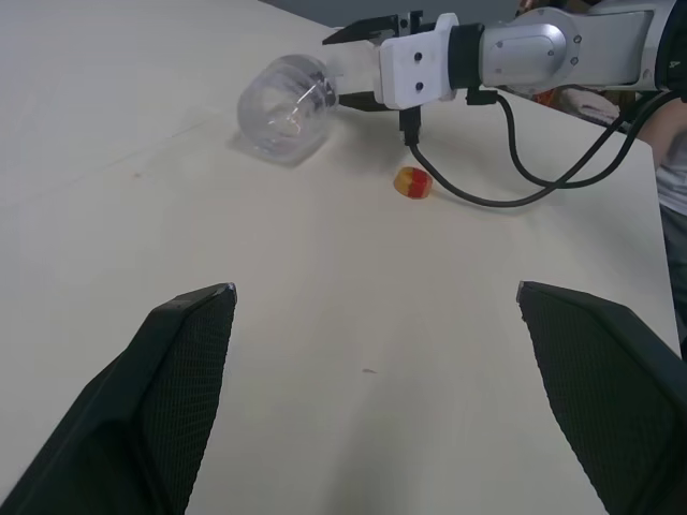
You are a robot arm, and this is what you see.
> Find the distance between the spot at pixel (149, 176) and the camera. In cm, please.
around 30.7 centimeters
> Length of the straight line joining the spot at pixel (524, 221) and the spot at pixel (149, 176) in cm?
around 29.3 centimeters
> Give the depth of the spot at pixel (574, 237) relative to the camera. In cm, please.
around 33.8 centimeters
> Tell me how far into the scene the spot at pixel (169, 363) sits, measured from the camera. In cm, please.
around 6.6 centimeters
> distance camera the spot at pixel (404, 48)
In cm, please.
around 28.4 centimeters
> what is distance of the spot at pixel (524, 221) to the camera
In cm, please.
around 34.2 centimeters
> Say the depth of the spot at pixel (132, 192). In cm, please.
around 29.1 centimeters
> Find the depth of the spot at pixel (664, 276). In cm, please.
around 32.8 centimeters
